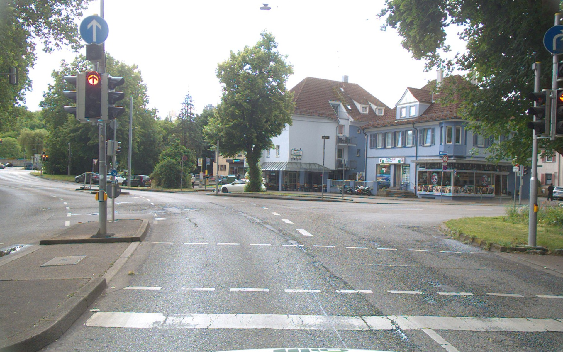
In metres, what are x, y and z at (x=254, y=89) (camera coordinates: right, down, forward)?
(-2.19, -5.64, 33.34)

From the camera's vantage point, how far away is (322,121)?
191 ft

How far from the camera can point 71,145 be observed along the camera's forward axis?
256 ft

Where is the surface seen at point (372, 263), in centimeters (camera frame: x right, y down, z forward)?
(154, 154, 847)

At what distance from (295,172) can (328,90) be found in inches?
455

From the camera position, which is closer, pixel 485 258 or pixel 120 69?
pixel 485 258

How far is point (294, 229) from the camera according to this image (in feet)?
43.9

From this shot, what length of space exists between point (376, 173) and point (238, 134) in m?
21.6

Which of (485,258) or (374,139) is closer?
(485,258)

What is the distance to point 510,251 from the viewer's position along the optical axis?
10.4m

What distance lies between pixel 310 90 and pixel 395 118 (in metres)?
14.1

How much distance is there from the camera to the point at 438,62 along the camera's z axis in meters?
16.5

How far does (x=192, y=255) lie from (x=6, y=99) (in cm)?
3254

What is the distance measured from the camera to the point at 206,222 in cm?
1505

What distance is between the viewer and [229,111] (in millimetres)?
34805

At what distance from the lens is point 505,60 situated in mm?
14365

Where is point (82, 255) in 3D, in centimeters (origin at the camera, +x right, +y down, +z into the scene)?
(-417, 161, 968)

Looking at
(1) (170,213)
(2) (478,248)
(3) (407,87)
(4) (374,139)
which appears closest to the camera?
(2) (478,248)

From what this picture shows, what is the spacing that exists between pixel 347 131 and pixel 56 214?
46.9m

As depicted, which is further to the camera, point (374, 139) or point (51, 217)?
point (374, 139)

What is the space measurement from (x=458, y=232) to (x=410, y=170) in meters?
35.8

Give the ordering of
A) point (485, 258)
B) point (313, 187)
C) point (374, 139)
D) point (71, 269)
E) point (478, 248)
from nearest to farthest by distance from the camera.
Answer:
point (71, 269), point (485, 258), point (478, 248), point (374, 139), point (313, 187)

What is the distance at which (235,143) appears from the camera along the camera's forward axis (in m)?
36.9
